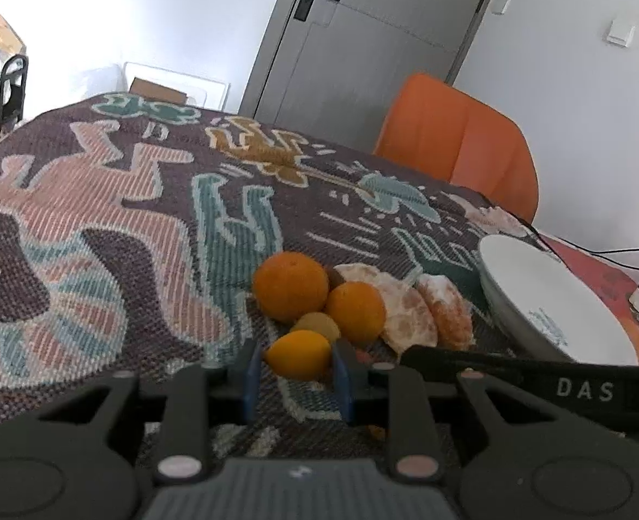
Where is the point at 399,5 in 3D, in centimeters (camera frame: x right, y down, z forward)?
(36.2, -109.7, 148.3)

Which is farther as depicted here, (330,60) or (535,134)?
(330,60)

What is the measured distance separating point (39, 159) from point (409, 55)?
5.666 ft

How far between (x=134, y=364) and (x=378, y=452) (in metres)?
0.120

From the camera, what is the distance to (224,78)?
5.095ft

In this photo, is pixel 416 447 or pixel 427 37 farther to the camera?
pixel 427 37

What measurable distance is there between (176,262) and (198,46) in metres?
1.555

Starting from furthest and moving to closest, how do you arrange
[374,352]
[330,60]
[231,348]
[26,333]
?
[330,60]
[374,352]
[231,348]
[26,333]

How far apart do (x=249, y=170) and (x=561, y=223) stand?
109.5 cm

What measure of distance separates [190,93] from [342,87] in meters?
0.657

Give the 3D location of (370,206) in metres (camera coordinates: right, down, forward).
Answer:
(0.054, -0.056, 0.423)

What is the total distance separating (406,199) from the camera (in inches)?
18.83

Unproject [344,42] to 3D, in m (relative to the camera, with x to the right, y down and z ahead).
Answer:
(0.115, -0.925, 1.551)

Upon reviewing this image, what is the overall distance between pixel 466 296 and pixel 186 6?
1.593 metres

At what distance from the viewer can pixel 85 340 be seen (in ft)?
0.526

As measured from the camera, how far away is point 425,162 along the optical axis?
0.858 metres

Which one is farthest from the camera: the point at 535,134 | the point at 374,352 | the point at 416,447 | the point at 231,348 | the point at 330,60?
the point at 330,60

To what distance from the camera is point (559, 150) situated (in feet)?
3.695

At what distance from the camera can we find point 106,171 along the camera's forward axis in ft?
0.939

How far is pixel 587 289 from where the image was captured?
390mm

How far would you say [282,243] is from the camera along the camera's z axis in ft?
0.959

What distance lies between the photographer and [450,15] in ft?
5.052

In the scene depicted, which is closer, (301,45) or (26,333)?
(26,333)
